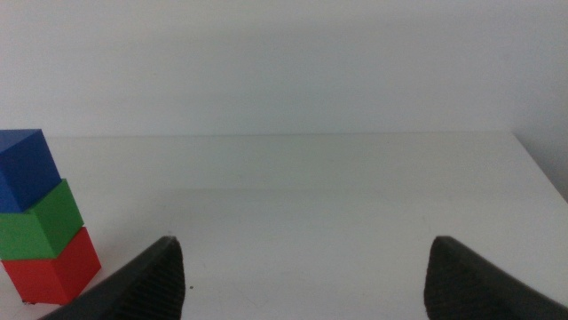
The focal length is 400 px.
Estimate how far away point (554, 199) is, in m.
0.45
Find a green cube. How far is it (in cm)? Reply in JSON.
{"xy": [38, 230], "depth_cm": 33.1}
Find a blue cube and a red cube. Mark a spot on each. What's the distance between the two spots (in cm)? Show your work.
Blue cube: pixel (30, 177), depth ~ 32.7 cm
Red cube: pixel (50, 280), depth ~ 34.9 cm
Offset across the image ~ 9.0 cm
Depth offset = 34.9 - 32.7 = 2.2 cm
Total distance = sqrt(offset across the image**2 + depth offset**2) = sqrt(9.0**2 + 2.2**2) = 9.3 cm
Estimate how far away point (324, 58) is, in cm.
59.7
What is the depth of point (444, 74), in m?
0.59
